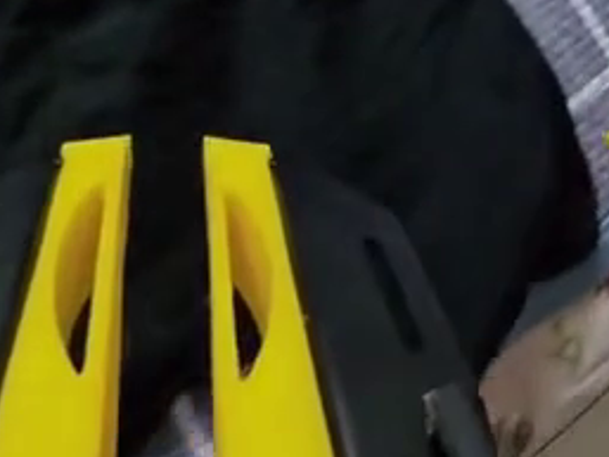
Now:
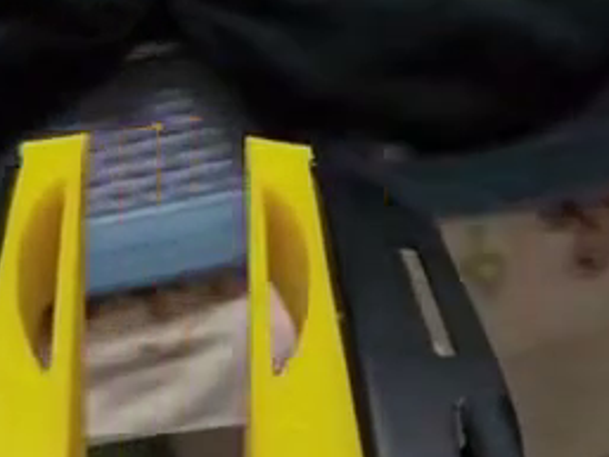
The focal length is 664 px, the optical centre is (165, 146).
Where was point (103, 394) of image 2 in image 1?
out of view
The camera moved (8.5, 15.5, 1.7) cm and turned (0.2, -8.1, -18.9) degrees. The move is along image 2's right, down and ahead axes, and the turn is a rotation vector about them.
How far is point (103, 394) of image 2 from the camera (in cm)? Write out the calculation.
Match in image 1: out of view, so can't triangulate
Depth by eye ≈ 29.4 cm
